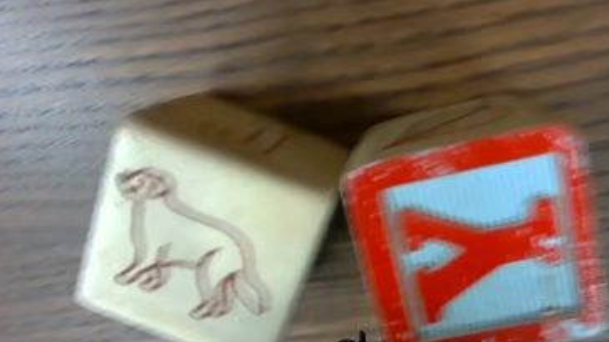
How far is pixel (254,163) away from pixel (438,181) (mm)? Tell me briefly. Going straight from pixel (254,163) to pixel (438,181) covers 24 mm.
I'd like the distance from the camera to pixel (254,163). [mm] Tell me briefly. The camera sees pixel (254,163) at a depth of 74 mm.
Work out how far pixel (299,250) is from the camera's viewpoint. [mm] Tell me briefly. The range from the camera to pixel (299,250) is 73 mm.
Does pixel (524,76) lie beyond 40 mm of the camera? yes
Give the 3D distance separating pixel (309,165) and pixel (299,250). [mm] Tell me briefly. The direct distance between pixel (309,165) and pixel (299,250) works out to 14 mm.
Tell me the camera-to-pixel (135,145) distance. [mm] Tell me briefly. The depth of pixel (135,145) is 74 mm.
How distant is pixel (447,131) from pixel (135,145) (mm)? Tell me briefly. Between pixel (135,145) and pixel (447,131), the distance is 42 mm.
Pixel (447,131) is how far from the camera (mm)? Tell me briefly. The depth of pixel (447,131) is 74 mm.
